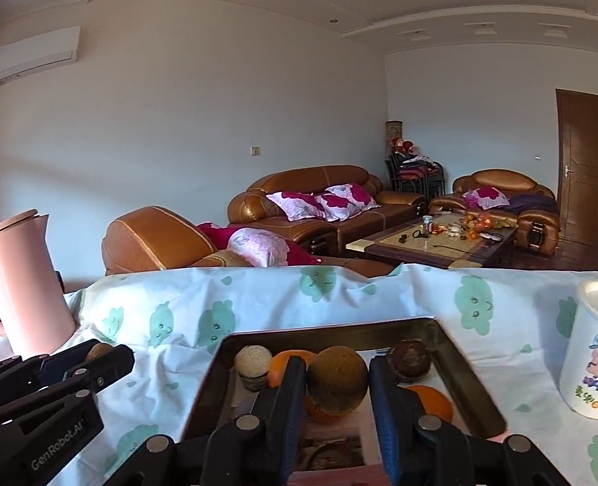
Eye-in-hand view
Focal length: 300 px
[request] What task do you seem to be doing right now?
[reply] Picking or placing round items at a tray
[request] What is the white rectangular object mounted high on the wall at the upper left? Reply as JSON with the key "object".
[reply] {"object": "air conditioner"}
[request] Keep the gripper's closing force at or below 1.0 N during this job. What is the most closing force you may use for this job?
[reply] 1.0 N
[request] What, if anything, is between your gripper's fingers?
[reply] A round brown object
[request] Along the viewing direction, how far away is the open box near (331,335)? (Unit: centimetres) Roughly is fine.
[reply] 26 cm
